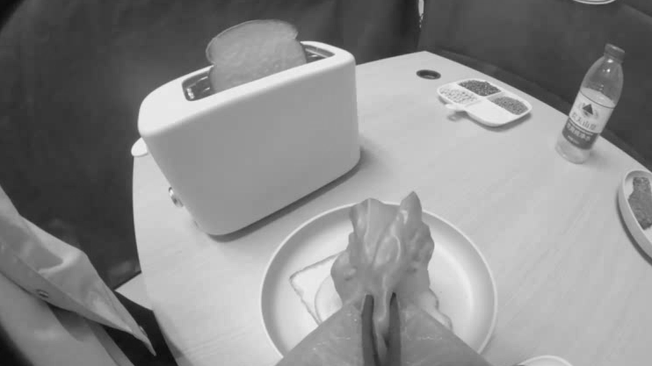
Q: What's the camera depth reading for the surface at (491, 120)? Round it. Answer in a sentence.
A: It's about 40 cm away.
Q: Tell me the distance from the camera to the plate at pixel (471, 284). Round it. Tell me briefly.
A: 22 cm or so.
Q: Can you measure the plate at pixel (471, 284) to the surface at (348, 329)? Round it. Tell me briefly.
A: Just about 17 cm.
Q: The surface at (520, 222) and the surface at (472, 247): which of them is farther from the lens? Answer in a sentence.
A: My answer is the surface at (520, 222).
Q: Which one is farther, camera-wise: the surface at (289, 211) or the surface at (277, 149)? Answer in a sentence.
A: The surface at (289, 211) is farther.
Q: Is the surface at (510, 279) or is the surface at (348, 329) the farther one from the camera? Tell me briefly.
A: Looks like the surface at (510, 279).
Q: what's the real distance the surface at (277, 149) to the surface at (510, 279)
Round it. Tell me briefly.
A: Looks like 28 cm.
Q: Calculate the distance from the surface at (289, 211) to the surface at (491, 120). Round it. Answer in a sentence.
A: I get 35 cm.
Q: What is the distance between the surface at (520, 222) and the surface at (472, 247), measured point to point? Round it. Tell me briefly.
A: ~10 cm
